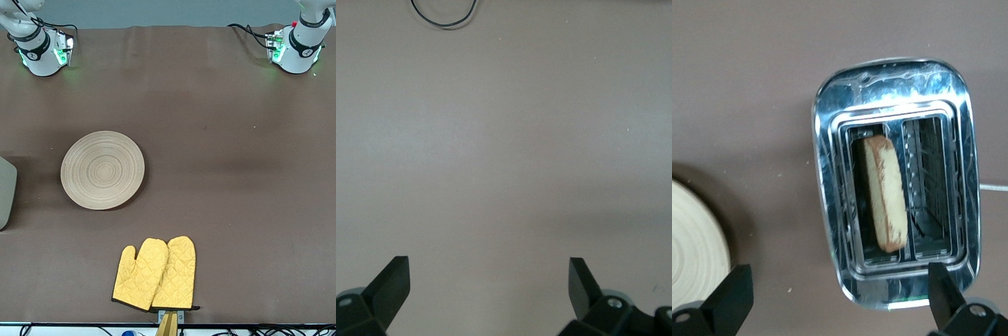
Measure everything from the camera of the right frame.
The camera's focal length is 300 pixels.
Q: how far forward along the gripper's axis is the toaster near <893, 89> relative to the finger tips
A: About 0.121 m.
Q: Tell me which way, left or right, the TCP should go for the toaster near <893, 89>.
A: I'm going with right.
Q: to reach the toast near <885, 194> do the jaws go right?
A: yes
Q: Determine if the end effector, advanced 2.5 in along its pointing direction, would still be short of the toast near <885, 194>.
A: yes
